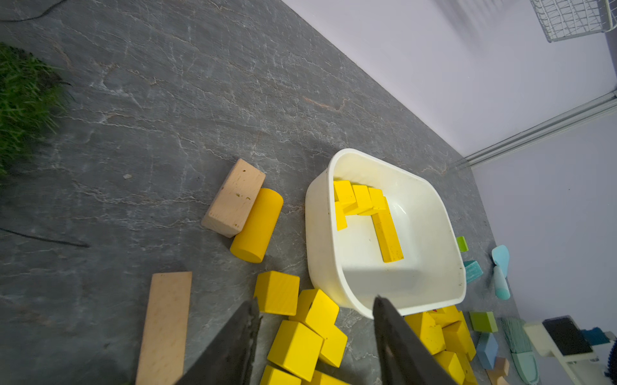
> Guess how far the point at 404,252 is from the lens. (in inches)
13.8 in
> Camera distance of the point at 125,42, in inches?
8.1 in
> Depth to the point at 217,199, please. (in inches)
7.0 in
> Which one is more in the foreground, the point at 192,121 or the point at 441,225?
The point at 192,121
